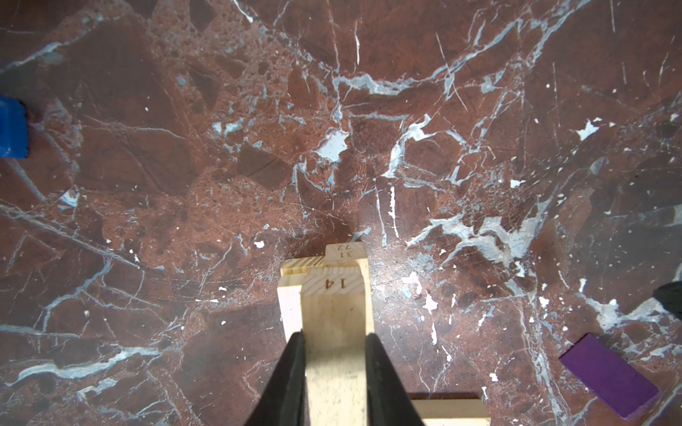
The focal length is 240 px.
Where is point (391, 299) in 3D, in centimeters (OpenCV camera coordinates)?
(3.7, 5.9, 17.3)

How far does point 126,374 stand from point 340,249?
19.5cm

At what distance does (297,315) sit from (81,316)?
6.59 inches

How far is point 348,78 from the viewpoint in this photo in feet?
0.462

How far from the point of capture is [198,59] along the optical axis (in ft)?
0.453

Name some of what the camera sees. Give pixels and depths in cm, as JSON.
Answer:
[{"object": "pale wood brick", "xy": [333, 306], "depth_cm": 8.0}, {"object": "purple brick", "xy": [608, 375], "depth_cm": 16.9}]

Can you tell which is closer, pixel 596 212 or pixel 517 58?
pixel 517 58

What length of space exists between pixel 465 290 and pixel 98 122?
260 mm

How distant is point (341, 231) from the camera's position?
0.530 feet

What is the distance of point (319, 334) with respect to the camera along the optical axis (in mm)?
82

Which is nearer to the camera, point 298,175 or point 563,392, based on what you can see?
point 298,175

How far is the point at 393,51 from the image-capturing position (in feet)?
0.452

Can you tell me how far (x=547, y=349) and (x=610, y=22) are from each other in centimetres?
20.4

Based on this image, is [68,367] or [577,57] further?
[68,367]

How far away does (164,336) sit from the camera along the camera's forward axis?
17.8 cm

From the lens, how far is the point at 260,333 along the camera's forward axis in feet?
0.584

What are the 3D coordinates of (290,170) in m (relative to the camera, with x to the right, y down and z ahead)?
(-0.031, -0.025, 0.152)

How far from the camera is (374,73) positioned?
0.460ft
